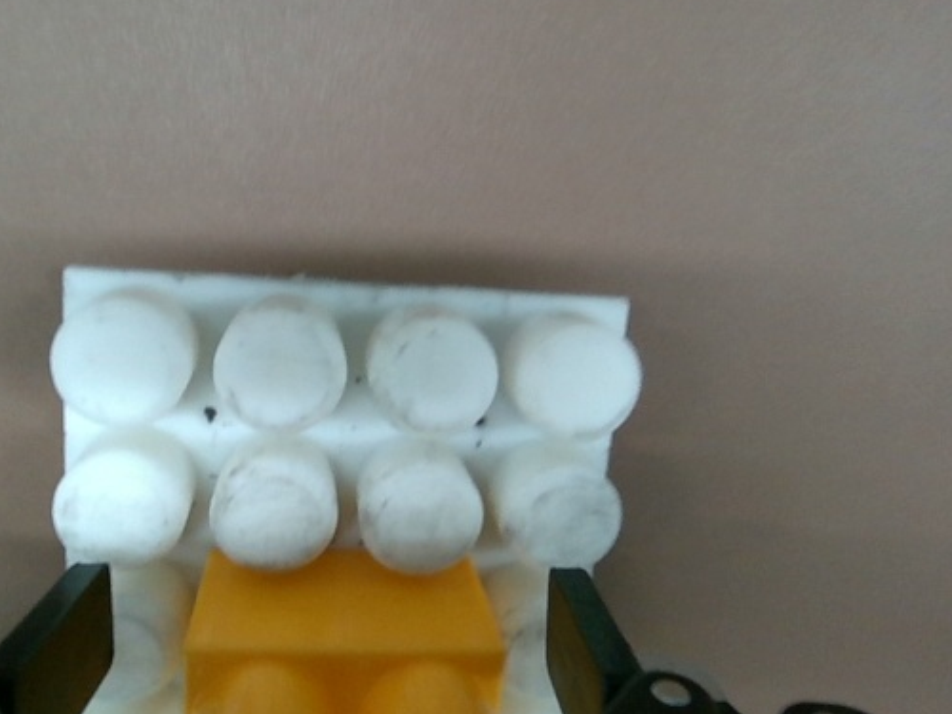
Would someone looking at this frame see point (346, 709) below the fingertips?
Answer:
Yes.
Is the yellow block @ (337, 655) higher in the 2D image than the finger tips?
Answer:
No.
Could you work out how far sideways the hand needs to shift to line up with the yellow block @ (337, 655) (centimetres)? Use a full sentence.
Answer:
The sideways correction needed to align the end effector with the yellow block @ (337, 655) is 0.3 cm right.
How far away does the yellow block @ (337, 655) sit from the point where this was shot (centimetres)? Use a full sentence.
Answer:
Relative to the camera, the yellow block @ (337, 655) sits at a depth of 13.6 cm.
